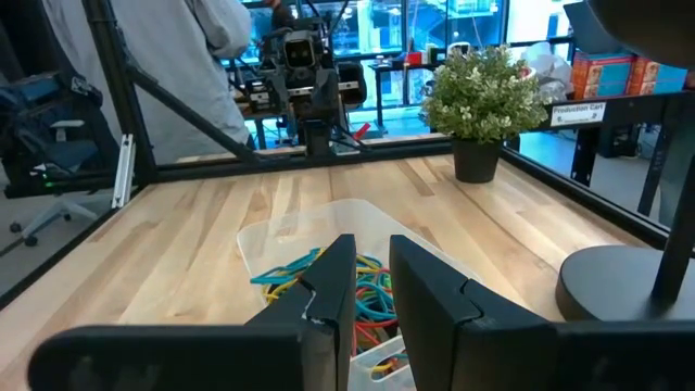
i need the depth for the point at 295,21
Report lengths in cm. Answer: approximately 58.3 cm
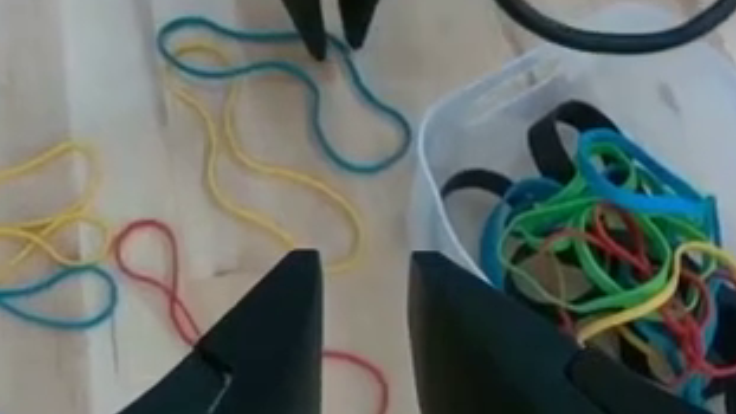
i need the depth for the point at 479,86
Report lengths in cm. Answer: approximately 39.8 cm
